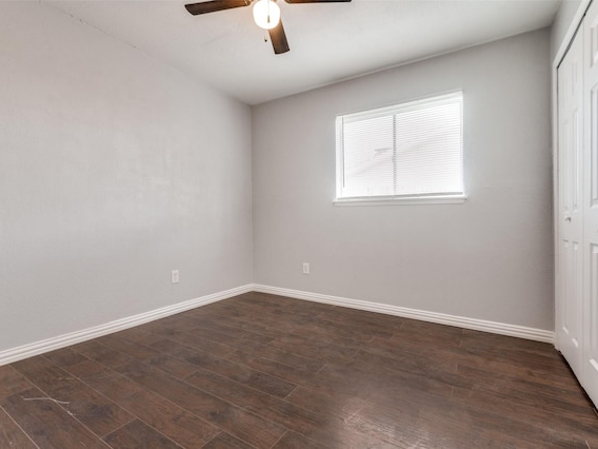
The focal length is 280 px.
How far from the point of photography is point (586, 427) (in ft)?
3.97

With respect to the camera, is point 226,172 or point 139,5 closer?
point 139,5

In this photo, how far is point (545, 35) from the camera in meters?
2.10

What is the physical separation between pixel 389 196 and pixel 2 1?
320 centimetres

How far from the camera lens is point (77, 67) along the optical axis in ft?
7.34

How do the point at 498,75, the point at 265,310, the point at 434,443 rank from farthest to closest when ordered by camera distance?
the point at 265,310 → the point at 498,75 → the point at 434,443

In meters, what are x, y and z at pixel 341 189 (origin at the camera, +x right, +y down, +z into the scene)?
(0.48, -0.40, 3.15)

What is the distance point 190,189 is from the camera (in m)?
3.07

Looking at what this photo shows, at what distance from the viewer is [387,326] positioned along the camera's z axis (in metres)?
2.46

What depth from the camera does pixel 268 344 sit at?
213 centimetres

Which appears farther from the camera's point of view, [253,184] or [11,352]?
[253,184]

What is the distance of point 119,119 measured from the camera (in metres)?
2.49

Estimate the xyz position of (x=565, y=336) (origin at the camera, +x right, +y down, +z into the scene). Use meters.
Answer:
(1.74, 0.73, 1.78)

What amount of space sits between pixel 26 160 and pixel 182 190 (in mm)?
1198

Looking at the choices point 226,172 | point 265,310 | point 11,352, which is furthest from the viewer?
point 226,172

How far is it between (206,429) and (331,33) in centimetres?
273

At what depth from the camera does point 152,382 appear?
64.9 inches

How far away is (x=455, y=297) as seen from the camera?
96.7 inches

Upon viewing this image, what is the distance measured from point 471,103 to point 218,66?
2391 millimetres

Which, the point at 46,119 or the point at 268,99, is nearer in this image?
the point at 46,119

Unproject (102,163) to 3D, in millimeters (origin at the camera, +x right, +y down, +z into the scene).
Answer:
(-1623, -502, 2384)

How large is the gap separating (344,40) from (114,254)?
2.66m

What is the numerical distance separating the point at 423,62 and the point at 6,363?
3.95m
